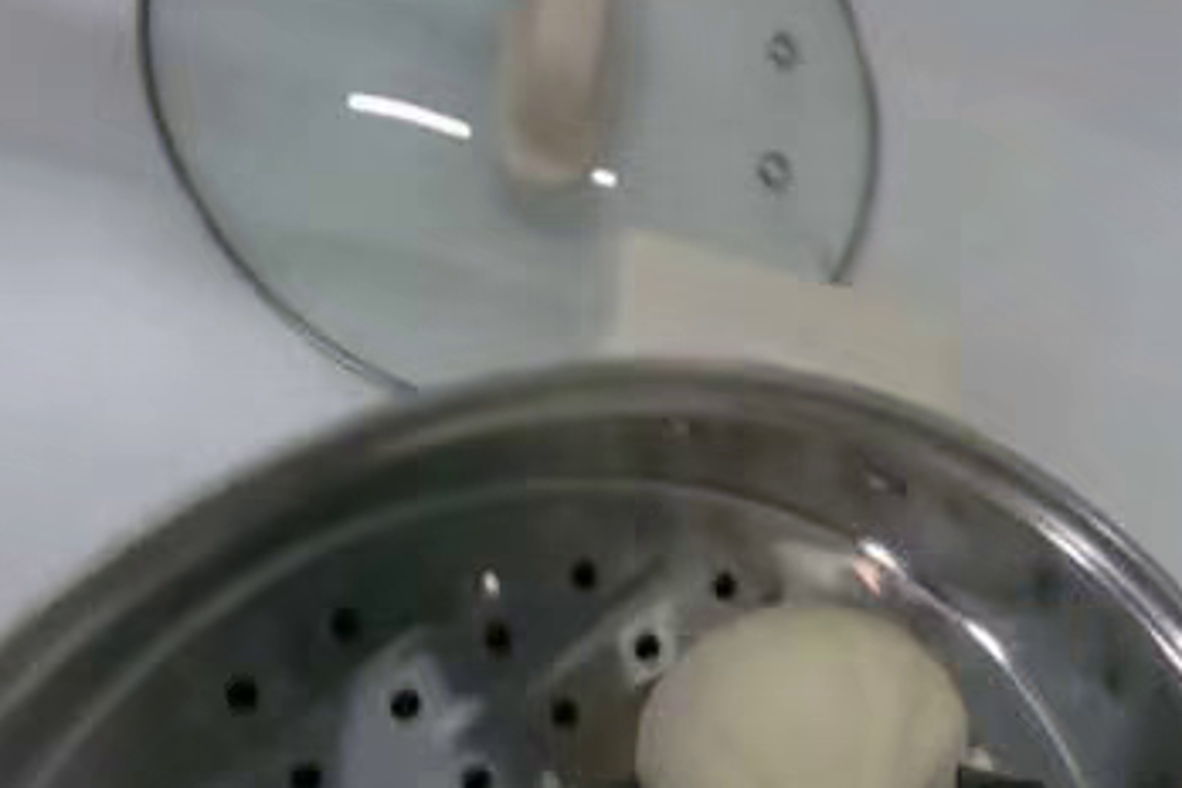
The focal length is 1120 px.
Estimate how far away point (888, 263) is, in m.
0.481
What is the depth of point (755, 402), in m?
0.230
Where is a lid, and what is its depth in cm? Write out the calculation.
Pixel: (331, 11)
Opposite edges: (168, 142), (874, 142)
Apparent size = 874 − 168 = 706 px
Physical size ≈ 27.9 cm
Distance from the camera = focal length × physical size / apparent size = 1120 × 27.9 / 706 = 44.3 cm
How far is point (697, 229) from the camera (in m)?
0.453
